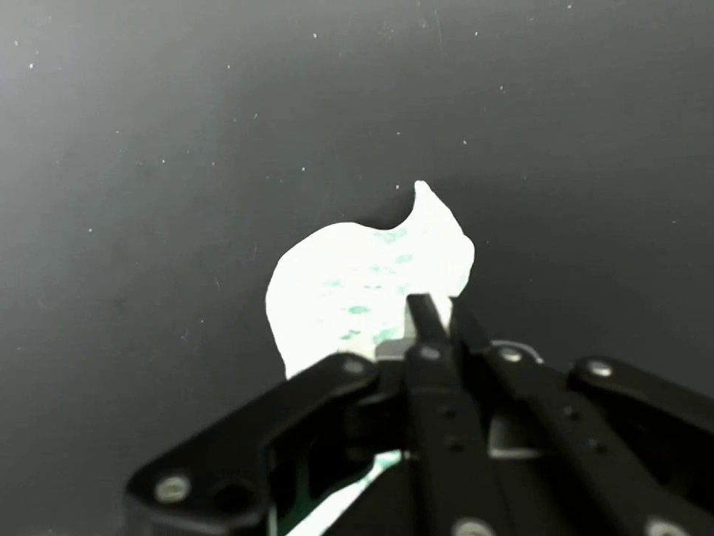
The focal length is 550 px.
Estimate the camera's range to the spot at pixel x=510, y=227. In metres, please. 0.332
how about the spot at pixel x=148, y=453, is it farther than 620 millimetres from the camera No.
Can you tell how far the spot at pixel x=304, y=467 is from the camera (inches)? 4.2
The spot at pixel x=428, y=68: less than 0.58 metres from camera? Yes.
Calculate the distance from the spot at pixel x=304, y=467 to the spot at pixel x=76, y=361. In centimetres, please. 31.2
